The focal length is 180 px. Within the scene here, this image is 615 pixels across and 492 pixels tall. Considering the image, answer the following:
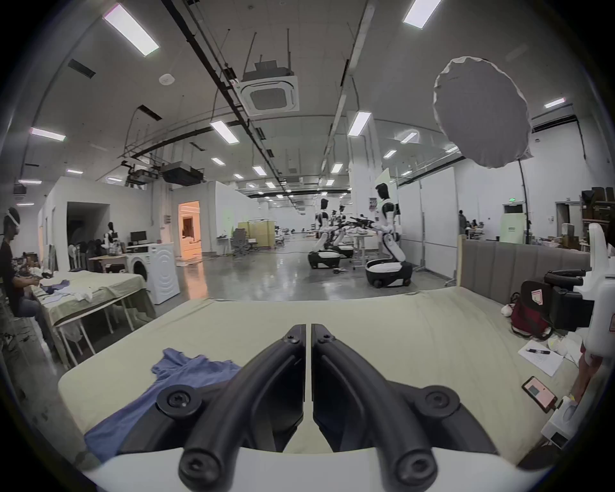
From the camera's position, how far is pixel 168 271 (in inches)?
85.86

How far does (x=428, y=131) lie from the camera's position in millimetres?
5695

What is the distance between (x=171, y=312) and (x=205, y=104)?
17.230 ft

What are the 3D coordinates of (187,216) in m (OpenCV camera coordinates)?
(-5.084, -1.274, 6.565)

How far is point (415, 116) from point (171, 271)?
8.434 m

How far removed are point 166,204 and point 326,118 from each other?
7178 millimetres

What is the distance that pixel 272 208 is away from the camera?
26.708 ft

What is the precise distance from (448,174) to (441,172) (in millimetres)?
207

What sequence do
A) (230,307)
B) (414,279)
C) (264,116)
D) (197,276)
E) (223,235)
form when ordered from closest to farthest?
(230,307) → (414,279) → (197,276) → (264,116) → (223,235)

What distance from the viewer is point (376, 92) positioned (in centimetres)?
388.2

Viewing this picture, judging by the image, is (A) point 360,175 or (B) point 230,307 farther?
(A) point 360,175

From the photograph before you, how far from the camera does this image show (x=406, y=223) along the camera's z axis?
12.088 ft

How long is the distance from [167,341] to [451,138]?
226.5cm

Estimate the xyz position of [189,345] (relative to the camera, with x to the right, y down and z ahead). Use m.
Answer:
(-0.490, 0.412, 0.580)

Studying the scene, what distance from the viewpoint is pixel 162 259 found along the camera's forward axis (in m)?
2.077

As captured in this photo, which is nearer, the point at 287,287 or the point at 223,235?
the point at 287,287

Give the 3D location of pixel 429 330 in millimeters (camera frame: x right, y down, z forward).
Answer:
(524, 361, 617)

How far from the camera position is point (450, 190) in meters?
2.153

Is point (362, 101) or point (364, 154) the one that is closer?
point (362, 101)

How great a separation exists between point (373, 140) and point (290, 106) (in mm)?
4020

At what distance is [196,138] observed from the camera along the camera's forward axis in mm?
5947

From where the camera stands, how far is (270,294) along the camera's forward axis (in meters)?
2.632

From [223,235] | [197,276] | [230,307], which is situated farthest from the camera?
[223,235]
